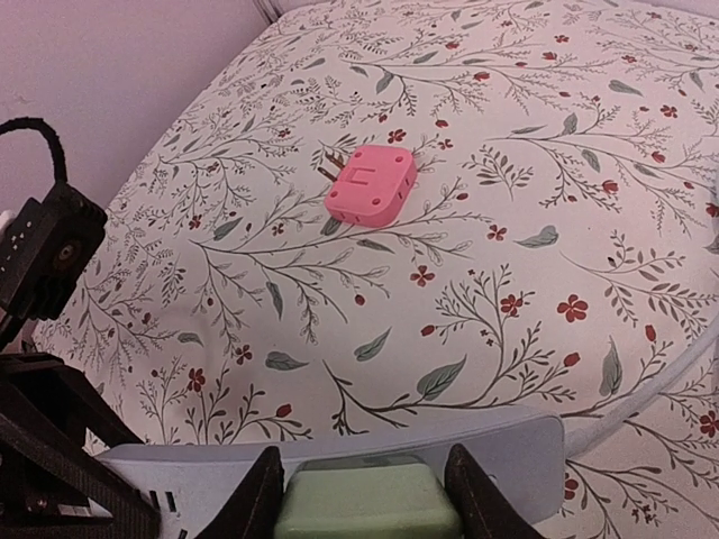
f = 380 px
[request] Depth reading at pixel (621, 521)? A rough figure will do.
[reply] around 13 centimetres
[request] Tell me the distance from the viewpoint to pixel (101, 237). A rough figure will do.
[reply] around 14 centimetres
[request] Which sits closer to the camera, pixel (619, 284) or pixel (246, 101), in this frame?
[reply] pixel (619, 284)
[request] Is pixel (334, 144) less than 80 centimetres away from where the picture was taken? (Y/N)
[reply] Y
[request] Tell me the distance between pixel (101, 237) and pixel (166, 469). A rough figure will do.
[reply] around 10 centimetres
